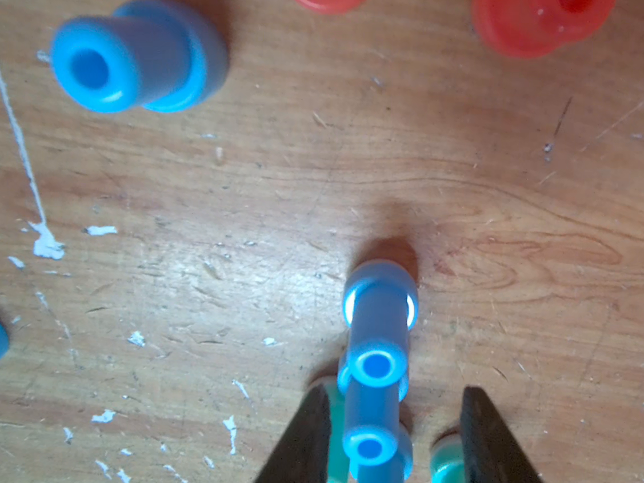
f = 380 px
Depth to the spot at column 538, row 233, please. Use mm. A rough figure will do.
121 mm
Now find how far the spot at column 4, row 316 is from the blue stamp at column 377, row 428. Use mm. A rough figure will do.
145 mm
Find the depth of the spot at column 289, row 106. Use mm. A rough figure will do.
118 mm
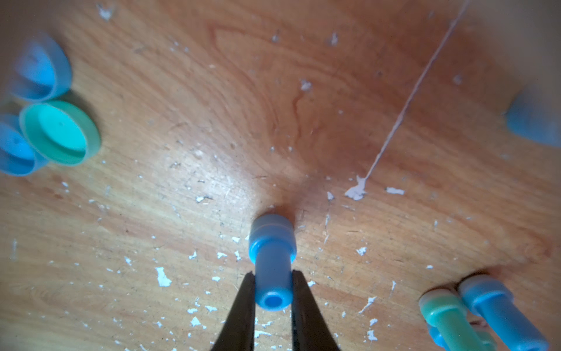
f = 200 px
Depth to the blue stamp at column 271, row 242, please. Use mm. A rough figure will do.
99 mm
Now find how far the green stamp at column 450, row 316 is from the blue stamp at column 271, row 242. Use mm. A rough figure will do.
134 mm
Find the depth of the green stamp at column 450, row 316. Use mm. A rough figure will do.
130 mm
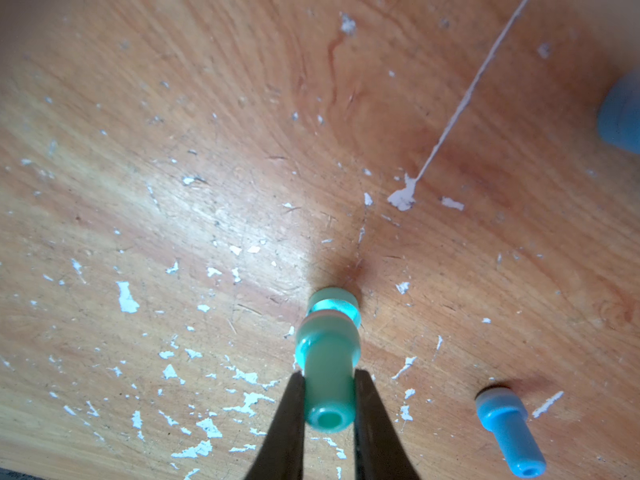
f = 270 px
Depth to the blue stamp at column 510, row 432, please. Use mm. A rough figure will do.
145 mm
Now find how far the spot at column 152, row 26 is from the spot at column 403, row 333. Use mm. A rough figure will do.
156 mm
Find the depth of the spot at column 201, row 255. Use mm. A rough figure will do.
124 mm
